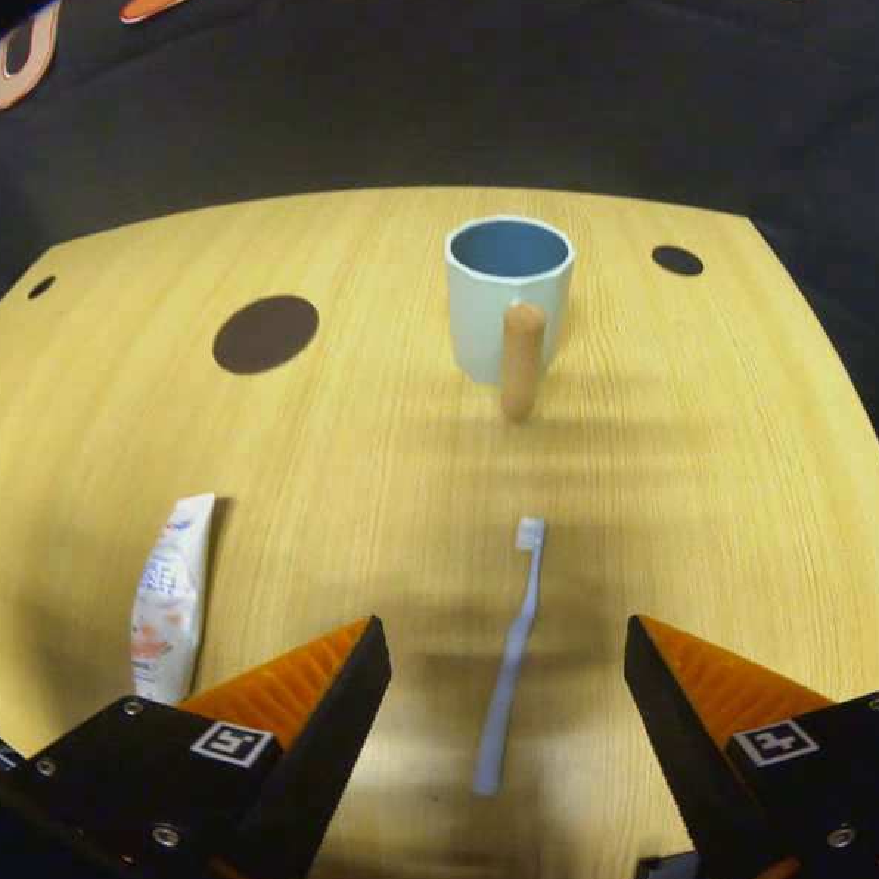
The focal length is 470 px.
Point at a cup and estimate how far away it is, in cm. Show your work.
Position in the image: (506, 252)
Edge pixels: (449, 300), (565, 300)
Apparent size = 565 - 449 = 116 px
True size: about 6.8 cm
Depth = focal length * true size / apparent size = 470 * 6.8 / 116 = 27.6 cm
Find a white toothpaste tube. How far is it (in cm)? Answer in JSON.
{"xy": [165, 614], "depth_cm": 19.1}
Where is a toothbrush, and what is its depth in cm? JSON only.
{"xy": [533, 522], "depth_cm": 25.9}
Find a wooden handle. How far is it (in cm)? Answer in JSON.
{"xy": [527, 319], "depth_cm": 22.2}
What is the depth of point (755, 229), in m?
0.487
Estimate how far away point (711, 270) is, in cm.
41.7
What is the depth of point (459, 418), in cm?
30.1
